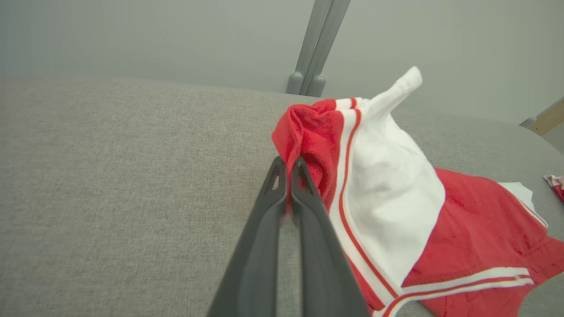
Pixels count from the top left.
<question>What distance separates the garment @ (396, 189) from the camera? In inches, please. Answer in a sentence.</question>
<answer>The garment @ (396, 189) has a depth from the camera of 6.1 in.</answer>
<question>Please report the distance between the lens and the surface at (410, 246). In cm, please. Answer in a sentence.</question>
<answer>The estimated depth of the surface at (410, 246) from the camera is 15.6 cm.</answer>
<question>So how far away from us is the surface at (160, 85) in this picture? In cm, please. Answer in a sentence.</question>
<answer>From the viewpoint of this photo, the surface at (160, 85) is 26.7 cm away.</answer>
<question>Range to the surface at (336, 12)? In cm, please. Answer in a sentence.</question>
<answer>In camera coordinates, the surface at (336, 12) has a depth of 47.2 cm.</answer>
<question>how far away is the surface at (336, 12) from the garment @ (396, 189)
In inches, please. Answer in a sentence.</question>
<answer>Measured point to point, the garment @ (396, 189) and the surface at (336, 12) are 18.3 in apart.</answer>
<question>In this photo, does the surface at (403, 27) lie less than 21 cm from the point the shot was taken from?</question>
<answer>No.</answer>
